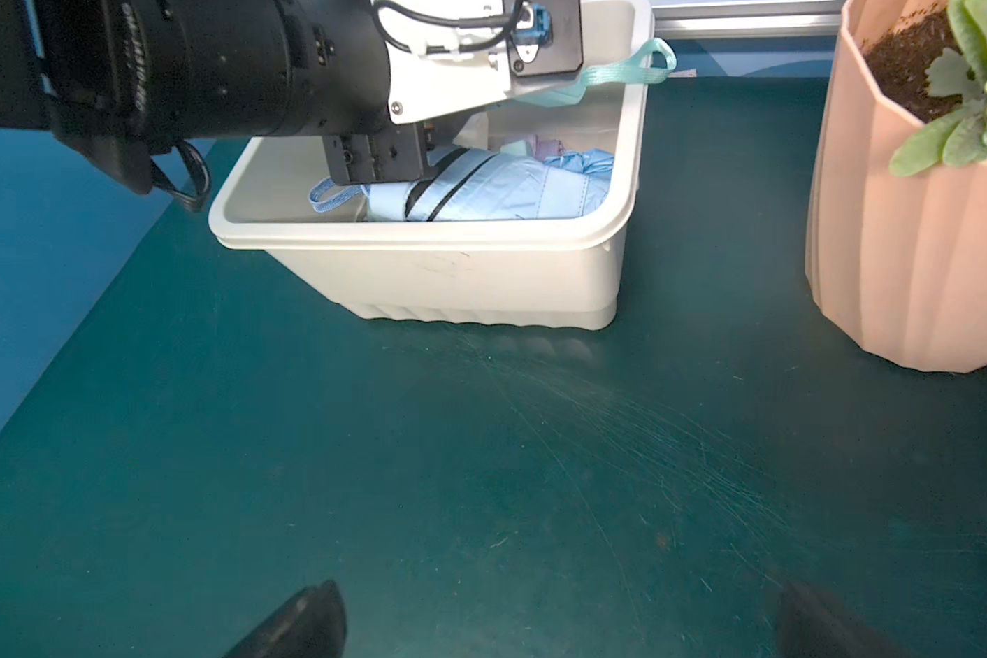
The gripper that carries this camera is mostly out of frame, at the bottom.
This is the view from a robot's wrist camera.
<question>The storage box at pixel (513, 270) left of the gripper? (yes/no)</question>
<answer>Yes</answer>
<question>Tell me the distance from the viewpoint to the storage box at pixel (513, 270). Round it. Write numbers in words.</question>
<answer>Thirty-one centimetres</answer>
